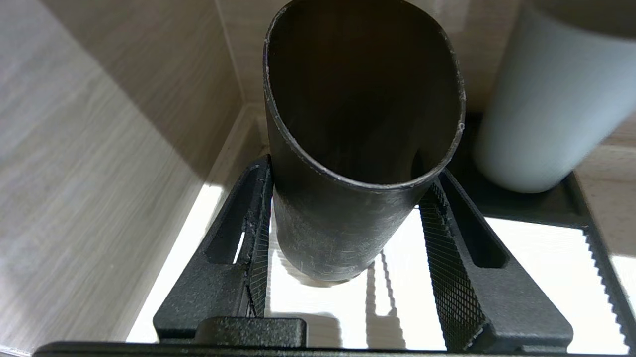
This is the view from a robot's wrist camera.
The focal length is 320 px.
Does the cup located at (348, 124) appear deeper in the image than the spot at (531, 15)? no
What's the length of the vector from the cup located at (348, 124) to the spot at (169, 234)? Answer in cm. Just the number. 15.8
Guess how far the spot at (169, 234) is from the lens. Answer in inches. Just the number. 8.6
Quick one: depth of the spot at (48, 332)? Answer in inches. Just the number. 5.4
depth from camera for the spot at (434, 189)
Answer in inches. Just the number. 3.6
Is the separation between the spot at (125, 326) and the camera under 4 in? no
